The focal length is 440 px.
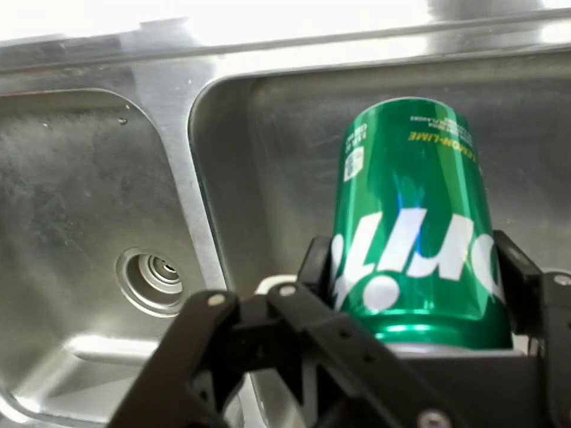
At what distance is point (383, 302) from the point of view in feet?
0.348

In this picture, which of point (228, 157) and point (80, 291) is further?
point (80, 291)

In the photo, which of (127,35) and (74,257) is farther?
(74,257)

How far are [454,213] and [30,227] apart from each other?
636 millimetres

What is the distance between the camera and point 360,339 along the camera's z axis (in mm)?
92

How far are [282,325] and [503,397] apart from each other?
0.184 ft

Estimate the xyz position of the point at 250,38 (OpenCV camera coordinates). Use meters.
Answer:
(-0.023, -0.121, 0.305)

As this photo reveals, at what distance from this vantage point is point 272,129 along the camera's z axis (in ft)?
1.424

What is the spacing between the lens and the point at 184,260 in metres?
0.565

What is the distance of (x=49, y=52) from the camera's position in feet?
1.191

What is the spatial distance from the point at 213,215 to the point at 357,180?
25.7 centimetres

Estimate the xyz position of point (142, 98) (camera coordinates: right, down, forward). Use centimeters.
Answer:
(-11.1, -9.0, 35.2)

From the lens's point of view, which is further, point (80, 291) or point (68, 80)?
point (80, 291)

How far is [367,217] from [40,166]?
1.807 ft

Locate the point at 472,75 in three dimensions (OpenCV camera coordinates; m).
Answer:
(0.157, -0.117, 0.354)

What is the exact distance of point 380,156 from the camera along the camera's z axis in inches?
5.37

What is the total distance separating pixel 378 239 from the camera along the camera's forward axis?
117 millimetres

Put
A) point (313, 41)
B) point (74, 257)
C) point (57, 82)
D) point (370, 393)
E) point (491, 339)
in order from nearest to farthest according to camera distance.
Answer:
point (370, 393) → point (491, 339) → point (313, 41) → point (57, 82) → point (74, 257)

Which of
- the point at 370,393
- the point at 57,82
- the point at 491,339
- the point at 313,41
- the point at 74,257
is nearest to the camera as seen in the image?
the point at 370,393

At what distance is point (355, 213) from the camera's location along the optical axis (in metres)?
0.130

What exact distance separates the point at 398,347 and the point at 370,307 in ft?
0.040

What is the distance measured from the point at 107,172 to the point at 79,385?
0.310 m

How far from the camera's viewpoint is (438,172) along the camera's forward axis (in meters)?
0.127
